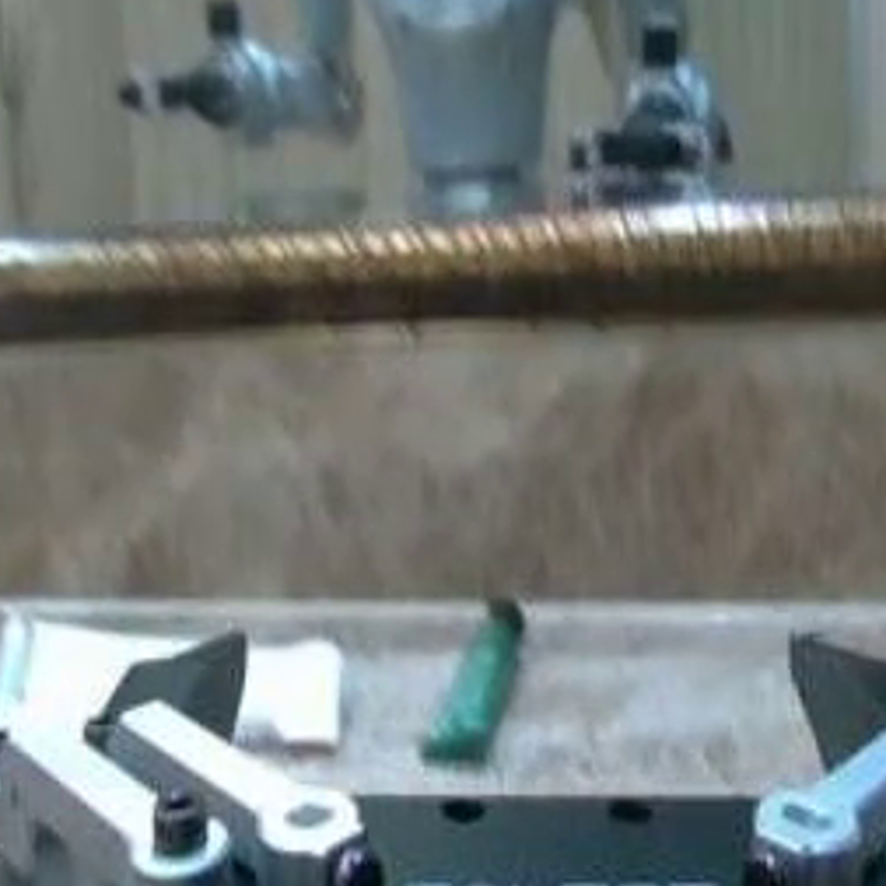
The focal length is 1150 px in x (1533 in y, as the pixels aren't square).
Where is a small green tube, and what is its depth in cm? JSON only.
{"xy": [478, 695], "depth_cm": 56.7}
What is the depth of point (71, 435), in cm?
71.6
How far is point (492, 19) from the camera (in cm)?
139.6
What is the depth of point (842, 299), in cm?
62.9
